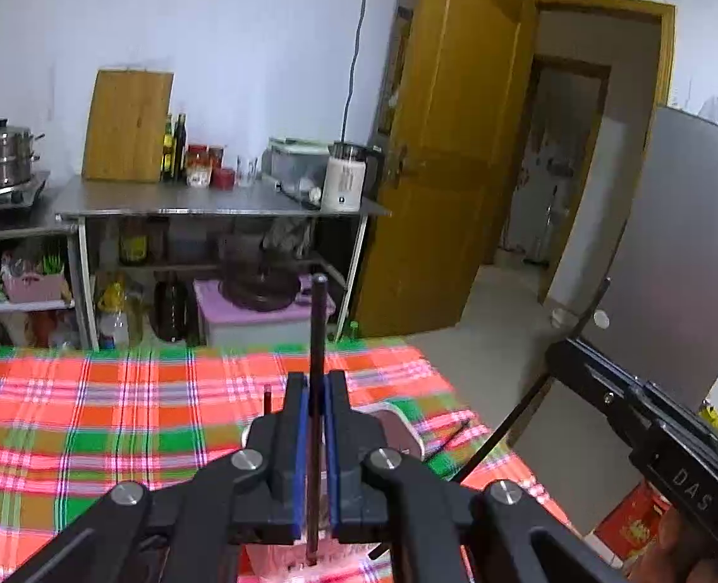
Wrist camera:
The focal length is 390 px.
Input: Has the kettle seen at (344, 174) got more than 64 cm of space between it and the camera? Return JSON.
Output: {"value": true}
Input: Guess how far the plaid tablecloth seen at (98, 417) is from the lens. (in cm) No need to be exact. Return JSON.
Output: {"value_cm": 40}
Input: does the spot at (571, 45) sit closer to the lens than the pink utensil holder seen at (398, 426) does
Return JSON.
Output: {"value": false}
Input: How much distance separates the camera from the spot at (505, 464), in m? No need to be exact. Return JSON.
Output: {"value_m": 0.48}
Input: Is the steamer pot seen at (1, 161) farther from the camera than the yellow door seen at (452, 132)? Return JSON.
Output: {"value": false}
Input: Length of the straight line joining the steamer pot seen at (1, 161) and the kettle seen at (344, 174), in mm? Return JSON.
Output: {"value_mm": 1186}
